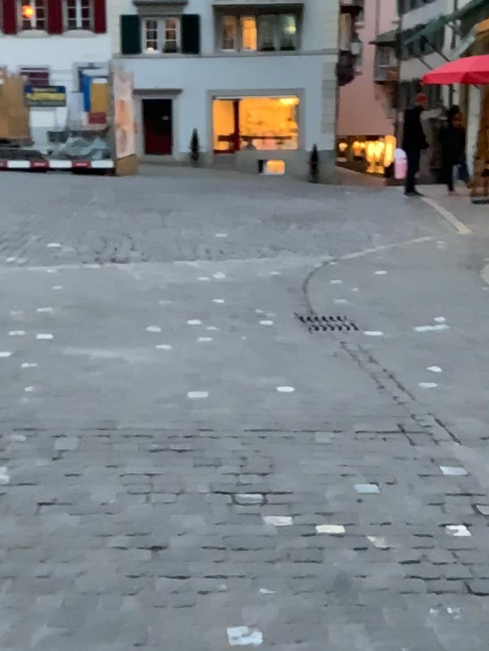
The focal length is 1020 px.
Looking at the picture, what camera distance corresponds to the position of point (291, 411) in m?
4.80

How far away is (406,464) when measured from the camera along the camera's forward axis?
13.6 ft

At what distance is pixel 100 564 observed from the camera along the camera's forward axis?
10.2ft

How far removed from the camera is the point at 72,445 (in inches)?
166

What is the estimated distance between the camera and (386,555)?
128 inches

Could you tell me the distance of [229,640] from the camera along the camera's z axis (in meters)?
2.67

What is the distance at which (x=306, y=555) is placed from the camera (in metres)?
3.24
